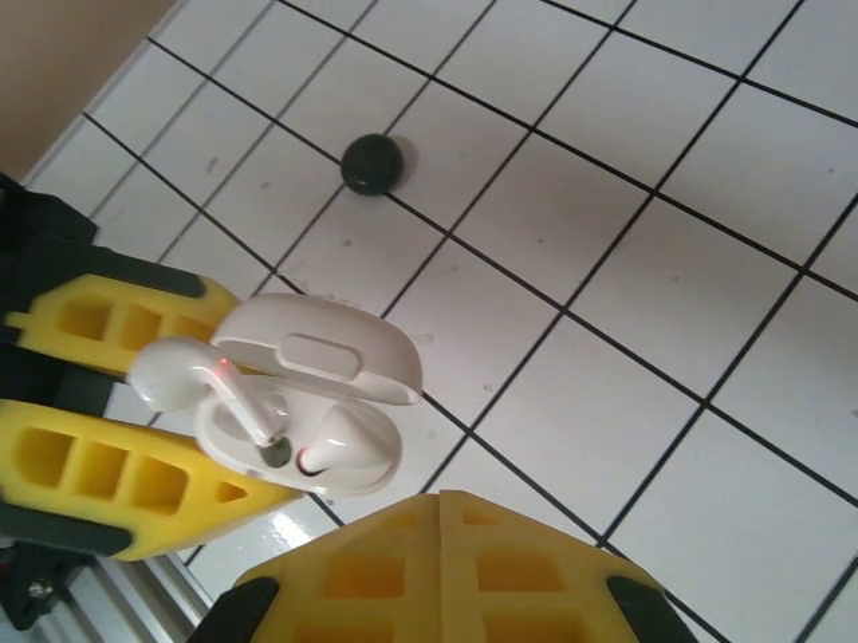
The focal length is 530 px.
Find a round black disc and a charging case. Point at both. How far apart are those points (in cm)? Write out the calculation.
Round black disc: pixel (370, 168), depth ≈ 39.4 cm
Charging case: pixel (329, 358), depth ≈ 10.4 cm
Gap in the image plane ≈ 12.7 cm
Depth gap = 39.4 − 10.4 = 29.0 cm
Distance = √(gap in the image plane² + depth gap²) = √(12.7² + 29.0²) = 31.7 cm
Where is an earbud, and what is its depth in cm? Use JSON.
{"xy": [174, 371], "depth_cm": 10.9}
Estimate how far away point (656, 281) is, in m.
0.334
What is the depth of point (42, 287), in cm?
11.5
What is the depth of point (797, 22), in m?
0.355
